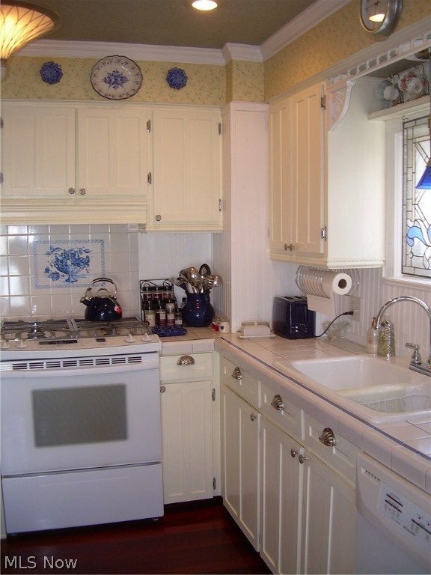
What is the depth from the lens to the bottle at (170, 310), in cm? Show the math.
Edges: (170, 298), (172, 325)
True size parallel to the image plane ≈ 15.1 cm
Size in pixels = √((172 - 170)² + (325 - 298)²) = 27 px
Focal length ≈ 630 px
Depth = focal length · true size / size in pixels = 630 · 15.1 / 27 = 352.3 cm
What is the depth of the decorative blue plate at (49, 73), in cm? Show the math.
Edges: (51, 61), (51, 85)
True size parallel to the image plane ≈ 11.4 cm
Size in pixels = 85 - 61 = 24 px
Depth = focal length · true size / size in pixels = 630 · 11.4 / 24 = 299.2 cm
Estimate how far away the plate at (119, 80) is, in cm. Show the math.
Edges: (90, 77), (143, 77)
True size parallel to the image plane ≈ 27.3 cm
Size in pixels = 143 - 90 = 53 px
Depth = focal length · true size / size in pixels = 630 · 27.3 / 53 = 324.5 cm
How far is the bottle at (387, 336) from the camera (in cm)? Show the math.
Edges: (387, 319), (385, 358)
True size parallel to the image plane ≈ 16.1 cm
Size in pixels = √((387 - 385)² + (358 - 319)²) = 39 px
Depth = focal length · true size / size in pixels = 630 · 16.1 / 39 = 260.1 cm
